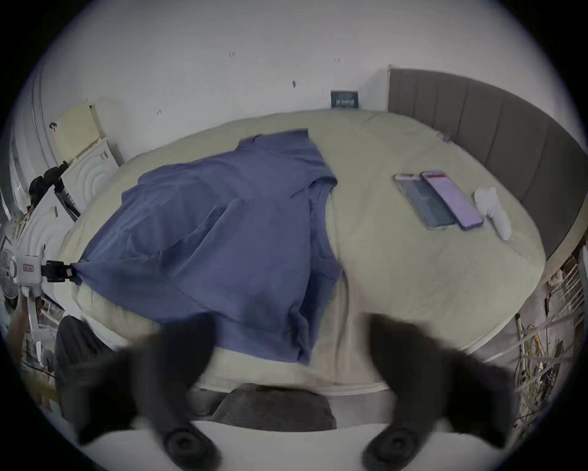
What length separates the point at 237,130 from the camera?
66.8 centimetres

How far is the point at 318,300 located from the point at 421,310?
4.86 inches

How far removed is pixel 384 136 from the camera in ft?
1.444

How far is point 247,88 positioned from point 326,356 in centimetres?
124.5

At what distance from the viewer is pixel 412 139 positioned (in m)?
0.408

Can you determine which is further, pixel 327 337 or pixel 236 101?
pixel 236 101

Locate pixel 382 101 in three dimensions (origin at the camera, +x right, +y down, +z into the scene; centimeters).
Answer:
(57.7, -87.9, 82.1)

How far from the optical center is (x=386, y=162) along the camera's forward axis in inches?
13.21

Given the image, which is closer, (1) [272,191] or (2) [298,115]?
(1) [272,191]

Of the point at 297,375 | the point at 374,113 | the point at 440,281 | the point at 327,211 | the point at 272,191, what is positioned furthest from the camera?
the point at 374,113

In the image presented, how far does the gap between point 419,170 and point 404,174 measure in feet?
0.180

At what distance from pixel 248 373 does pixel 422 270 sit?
0.232 meters

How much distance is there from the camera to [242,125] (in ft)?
2.456

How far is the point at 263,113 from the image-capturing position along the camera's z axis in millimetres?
917

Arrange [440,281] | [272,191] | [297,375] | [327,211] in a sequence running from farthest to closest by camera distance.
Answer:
[272,191] → [327,211] → [440,281] → [297,375]

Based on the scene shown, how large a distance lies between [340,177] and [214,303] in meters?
0.295

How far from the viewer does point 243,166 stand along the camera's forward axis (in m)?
0.347

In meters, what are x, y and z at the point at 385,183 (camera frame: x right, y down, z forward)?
(0.171, -0.098, 0.289)

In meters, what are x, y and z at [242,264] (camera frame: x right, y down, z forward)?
(-0.069, 0.037, 0.222)

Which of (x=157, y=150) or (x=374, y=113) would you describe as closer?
(x=374, y=113)

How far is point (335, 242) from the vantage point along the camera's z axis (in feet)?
0.722

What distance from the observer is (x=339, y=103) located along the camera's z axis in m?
0.871

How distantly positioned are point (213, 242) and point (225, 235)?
0.071 feet
